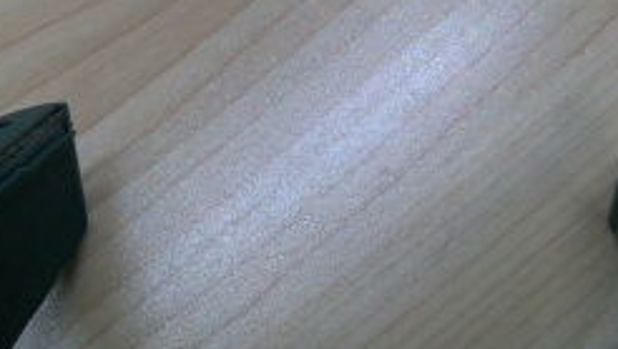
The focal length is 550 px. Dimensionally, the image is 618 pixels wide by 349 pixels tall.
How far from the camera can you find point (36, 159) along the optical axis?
0.073 m

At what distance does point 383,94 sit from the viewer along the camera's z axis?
0.107 meters

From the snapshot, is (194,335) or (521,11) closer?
(194,335)

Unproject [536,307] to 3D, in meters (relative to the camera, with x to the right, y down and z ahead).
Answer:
(0.039, 0.023, 0.095)

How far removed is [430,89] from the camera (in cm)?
10.8

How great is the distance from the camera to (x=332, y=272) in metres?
0.096

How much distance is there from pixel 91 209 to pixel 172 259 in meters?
0.018

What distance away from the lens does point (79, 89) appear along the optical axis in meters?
0.107

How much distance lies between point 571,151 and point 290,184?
5.4 cm

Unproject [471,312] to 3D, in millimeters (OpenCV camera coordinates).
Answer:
(28, 24, 95)

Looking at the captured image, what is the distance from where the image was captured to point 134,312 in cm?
9.4

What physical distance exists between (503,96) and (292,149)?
0.043m

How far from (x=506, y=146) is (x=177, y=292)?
0.066 meters

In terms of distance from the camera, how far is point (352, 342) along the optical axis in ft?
0.305

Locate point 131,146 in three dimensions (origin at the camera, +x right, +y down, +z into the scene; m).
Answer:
(-0.033, -0.005, 0.103)

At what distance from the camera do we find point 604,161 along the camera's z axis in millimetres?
103

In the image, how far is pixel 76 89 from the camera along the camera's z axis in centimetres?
10.7

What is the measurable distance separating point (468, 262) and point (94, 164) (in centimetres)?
7.0
